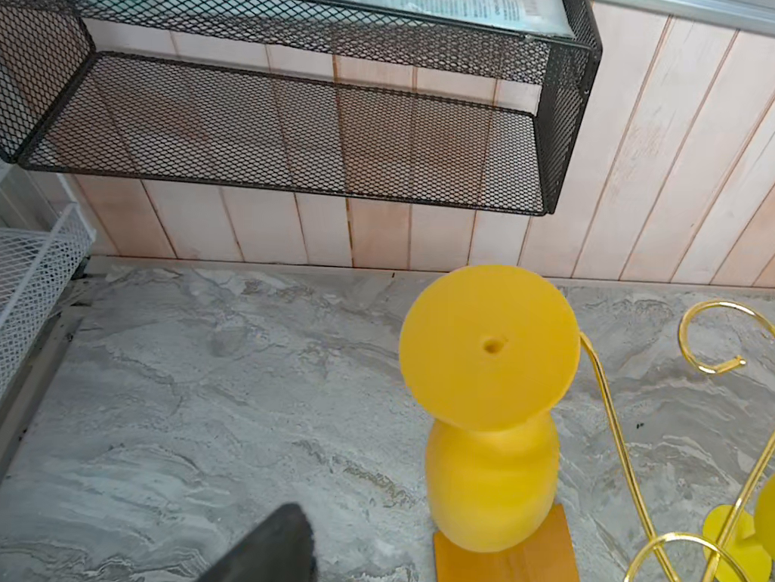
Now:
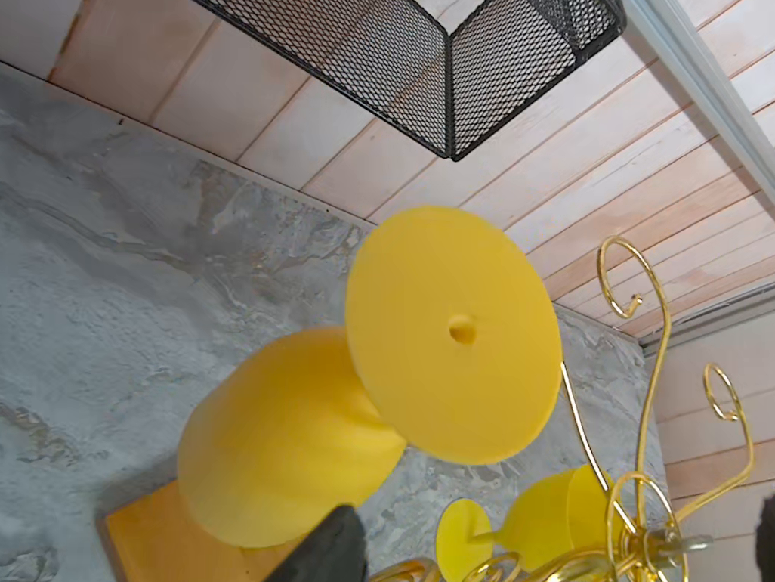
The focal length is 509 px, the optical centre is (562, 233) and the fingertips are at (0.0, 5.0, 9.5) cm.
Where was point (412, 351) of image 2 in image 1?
[456, 370]
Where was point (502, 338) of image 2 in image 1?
[522, 343]
